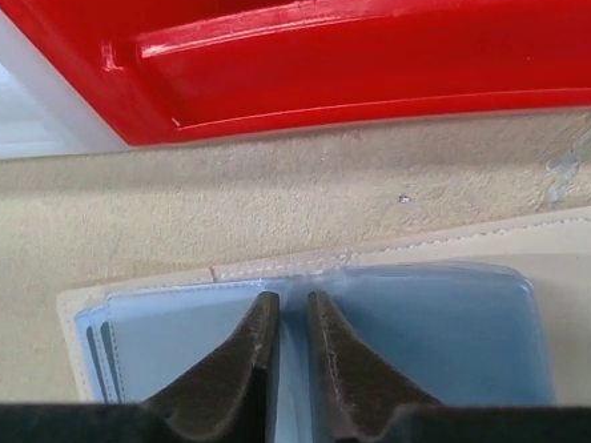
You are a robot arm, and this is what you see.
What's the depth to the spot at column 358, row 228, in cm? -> 14.6
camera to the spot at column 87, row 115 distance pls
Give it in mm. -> 121
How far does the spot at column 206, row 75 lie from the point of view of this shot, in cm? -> 10.8
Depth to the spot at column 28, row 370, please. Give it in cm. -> 19.6
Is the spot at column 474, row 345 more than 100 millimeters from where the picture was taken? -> yes
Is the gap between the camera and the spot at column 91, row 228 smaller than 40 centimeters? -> yes
